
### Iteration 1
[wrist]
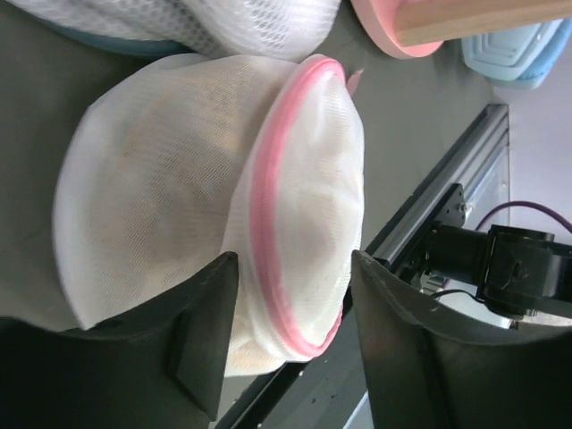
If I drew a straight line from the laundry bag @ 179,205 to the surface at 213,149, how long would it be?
2.5 cm
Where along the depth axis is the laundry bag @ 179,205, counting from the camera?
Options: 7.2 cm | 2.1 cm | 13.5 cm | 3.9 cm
13.5 cm
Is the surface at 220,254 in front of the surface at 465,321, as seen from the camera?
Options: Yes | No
No
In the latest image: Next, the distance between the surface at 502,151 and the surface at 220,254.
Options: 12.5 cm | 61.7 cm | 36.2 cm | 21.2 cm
61.7 cm

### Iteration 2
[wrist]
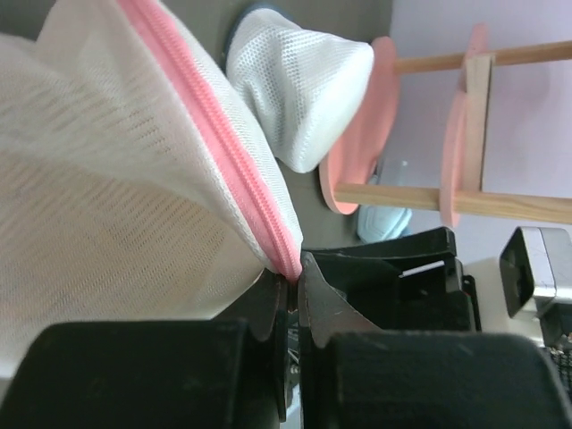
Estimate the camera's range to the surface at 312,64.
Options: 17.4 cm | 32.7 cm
32.7 cm
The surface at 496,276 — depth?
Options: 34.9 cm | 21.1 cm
21.1 cm
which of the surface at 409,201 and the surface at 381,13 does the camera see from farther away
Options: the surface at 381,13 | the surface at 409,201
the surface at 381,13

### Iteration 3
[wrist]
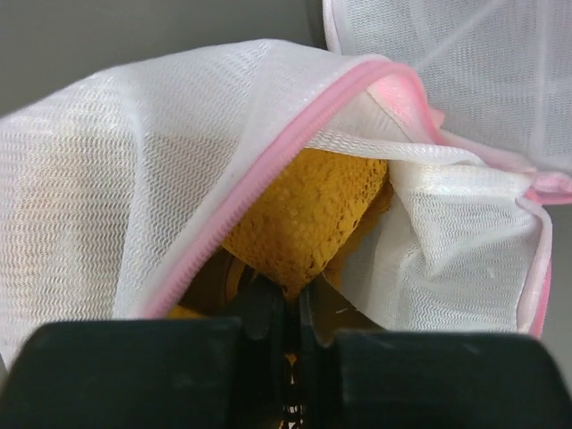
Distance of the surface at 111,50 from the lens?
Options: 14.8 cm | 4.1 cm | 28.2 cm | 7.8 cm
14.8 cm
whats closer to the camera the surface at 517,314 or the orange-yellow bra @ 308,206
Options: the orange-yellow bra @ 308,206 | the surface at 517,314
the orange-yellow bra @ 308,206
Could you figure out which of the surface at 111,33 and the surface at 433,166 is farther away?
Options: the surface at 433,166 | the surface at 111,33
the surface at 111,33
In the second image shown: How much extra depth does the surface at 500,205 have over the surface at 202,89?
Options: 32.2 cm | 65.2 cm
32.2 cm

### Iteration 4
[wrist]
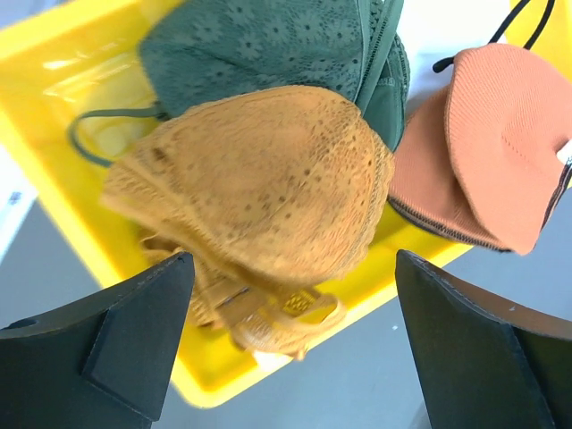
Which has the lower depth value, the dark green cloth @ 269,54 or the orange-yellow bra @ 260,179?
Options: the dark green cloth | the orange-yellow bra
the orange-yellow bra
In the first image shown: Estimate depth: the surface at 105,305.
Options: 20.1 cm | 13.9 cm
13.9 cm
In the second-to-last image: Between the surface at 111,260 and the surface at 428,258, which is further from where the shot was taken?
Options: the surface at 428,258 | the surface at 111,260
the surface at 428,258

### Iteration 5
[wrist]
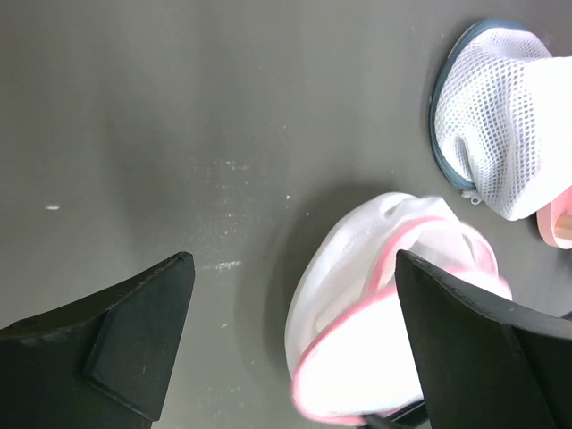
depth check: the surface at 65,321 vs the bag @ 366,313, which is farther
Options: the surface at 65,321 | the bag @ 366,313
the bag @ 366,313
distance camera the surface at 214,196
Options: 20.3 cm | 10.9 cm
20.3 cm
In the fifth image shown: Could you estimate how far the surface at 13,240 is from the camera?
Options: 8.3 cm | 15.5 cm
15.5 cm
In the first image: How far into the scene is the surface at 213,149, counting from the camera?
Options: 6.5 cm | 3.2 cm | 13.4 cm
13.4 cm
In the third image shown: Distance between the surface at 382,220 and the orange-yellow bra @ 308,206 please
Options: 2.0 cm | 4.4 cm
4.4 cm
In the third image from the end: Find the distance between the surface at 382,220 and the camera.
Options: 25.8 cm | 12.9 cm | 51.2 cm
12.9 cm
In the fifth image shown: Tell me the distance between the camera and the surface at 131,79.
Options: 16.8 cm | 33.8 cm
16.8 cm
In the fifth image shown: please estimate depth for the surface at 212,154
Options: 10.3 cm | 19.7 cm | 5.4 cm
19.7 cm
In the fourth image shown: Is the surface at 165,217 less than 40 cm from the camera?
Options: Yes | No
Yes
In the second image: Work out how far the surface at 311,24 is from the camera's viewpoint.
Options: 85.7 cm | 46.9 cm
46.9 cm
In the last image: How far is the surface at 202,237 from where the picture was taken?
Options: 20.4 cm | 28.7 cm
20.4 cm
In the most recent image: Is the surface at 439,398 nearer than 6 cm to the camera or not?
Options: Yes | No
No
